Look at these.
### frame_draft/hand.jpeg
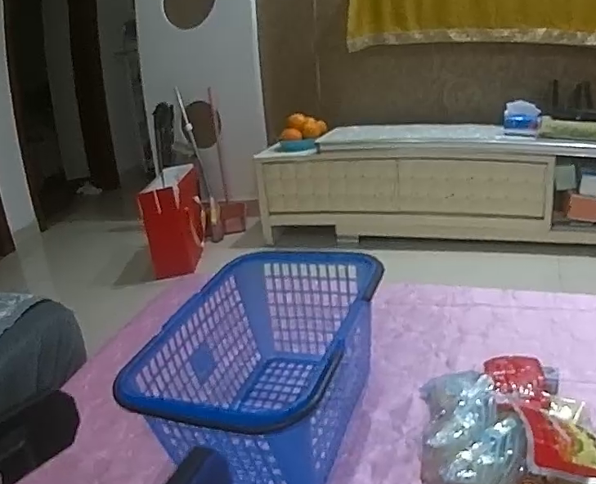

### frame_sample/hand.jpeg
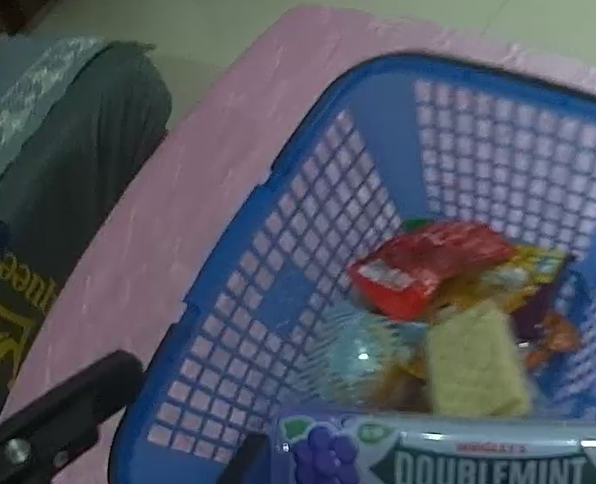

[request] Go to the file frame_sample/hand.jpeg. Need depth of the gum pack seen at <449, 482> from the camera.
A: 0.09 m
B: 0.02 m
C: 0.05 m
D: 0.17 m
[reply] A: 0.09 m
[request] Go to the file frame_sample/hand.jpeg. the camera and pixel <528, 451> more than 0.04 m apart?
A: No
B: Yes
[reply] B: Yes
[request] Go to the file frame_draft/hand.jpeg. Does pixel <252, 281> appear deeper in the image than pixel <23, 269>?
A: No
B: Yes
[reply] A: No
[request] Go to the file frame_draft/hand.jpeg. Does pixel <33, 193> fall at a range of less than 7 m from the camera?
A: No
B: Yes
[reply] B: Yes
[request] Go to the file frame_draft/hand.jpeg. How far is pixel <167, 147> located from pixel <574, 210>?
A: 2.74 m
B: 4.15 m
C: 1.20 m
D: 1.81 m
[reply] D: 1.81 m
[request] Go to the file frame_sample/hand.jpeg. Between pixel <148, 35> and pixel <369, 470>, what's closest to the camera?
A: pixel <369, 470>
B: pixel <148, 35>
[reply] A: pixel <369, 470>
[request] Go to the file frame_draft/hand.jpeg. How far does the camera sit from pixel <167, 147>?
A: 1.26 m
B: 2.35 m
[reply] B: 2.35 m
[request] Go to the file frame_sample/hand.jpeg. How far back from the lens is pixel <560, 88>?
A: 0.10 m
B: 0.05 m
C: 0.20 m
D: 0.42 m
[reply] C: 0.20 m
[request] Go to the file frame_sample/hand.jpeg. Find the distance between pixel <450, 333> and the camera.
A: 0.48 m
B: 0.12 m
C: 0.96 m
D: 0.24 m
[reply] D: 0.24 m
